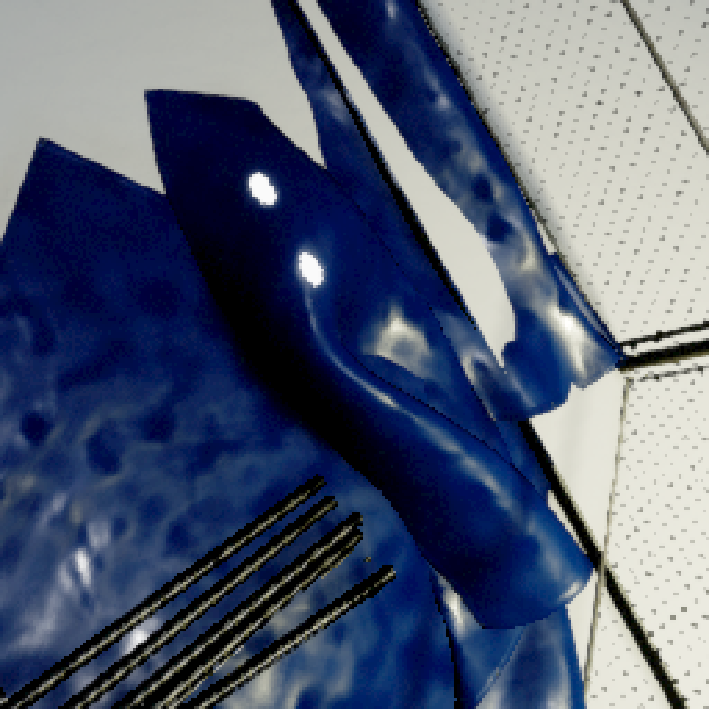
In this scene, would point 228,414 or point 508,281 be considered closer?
point 228,414

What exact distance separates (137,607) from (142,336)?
1291 mm

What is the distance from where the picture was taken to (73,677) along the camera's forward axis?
423 cm

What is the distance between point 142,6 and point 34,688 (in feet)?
11.7

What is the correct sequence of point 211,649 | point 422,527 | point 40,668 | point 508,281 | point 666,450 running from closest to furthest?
point 40,668 → point 211,649 → point 422,527 → point 508,281 → point 666,450

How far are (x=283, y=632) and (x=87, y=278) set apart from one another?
79.7 inches

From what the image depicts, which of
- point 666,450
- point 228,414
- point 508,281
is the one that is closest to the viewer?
point 228,414

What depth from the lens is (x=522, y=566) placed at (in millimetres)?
5292

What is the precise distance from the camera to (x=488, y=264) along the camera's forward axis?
587 centimetres

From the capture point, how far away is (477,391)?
5761 mm

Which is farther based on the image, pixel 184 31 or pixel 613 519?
pixel 613 519

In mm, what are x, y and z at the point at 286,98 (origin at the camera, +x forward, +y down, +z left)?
(5405, -1640, 436)

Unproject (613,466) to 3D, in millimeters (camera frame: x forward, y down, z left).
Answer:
(6146, 684, -1702)

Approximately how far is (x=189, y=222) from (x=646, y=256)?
12.1ft

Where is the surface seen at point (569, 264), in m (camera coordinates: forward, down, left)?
(6.30, -0.68, -1.51)

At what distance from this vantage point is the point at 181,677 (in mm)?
4356

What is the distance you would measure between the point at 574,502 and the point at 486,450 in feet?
4.16

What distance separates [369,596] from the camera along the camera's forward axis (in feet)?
16.4

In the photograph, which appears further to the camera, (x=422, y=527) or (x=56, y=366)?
(x=422, y=527)

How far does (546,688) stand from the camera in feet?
18.0

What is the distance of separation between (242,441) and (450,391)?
4.61 feet

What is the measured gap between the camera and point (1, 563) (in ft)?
13.6

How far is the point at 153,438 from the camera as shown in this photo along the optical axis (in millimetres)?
4584
